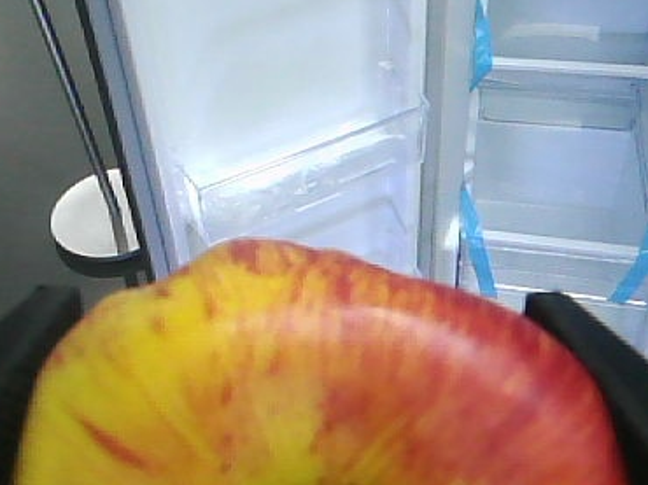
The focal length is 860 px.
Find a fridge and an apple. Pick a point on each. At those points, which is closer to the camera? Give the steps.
Fridge: at (431, 6), depth ≈ 92.5 cm
Apple: at (282, 412), depth ≈ 8.2 cm
Comparison: 8.2 < 92.5
Closer to the camera: apple
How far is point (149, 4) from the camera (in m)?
0.77
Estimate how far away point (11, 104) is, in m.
2.31
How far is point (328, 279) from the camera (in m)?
0.09
